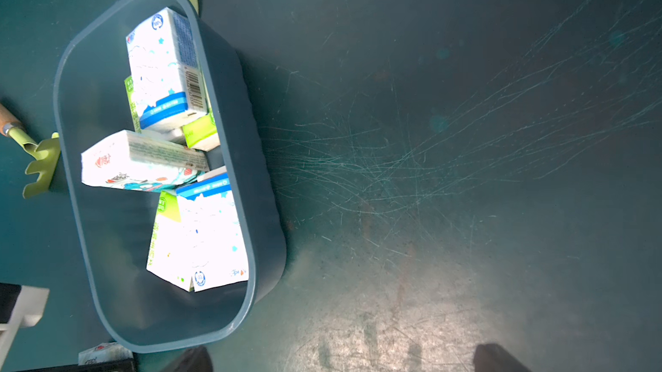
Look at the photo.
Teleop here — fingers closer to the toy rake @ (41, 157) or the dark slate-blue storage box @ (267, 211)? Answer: The dark slate-blue storage box
